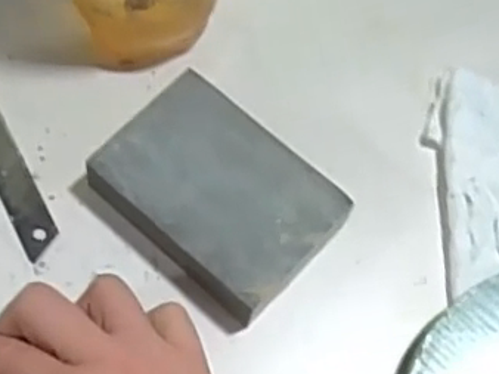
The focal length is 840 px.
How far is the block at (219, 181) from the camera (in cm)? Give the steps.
Opposite edges: (132, 117), (302, 269)
Real size: about 10.2 cm
Size in the image = sqrt((302 - 132)^2 + (269 - 117)^2) = 228 px
Distance from the camera = focal length * real size / size in the image = 840 * 10.2 / 228 = 37.6 cm
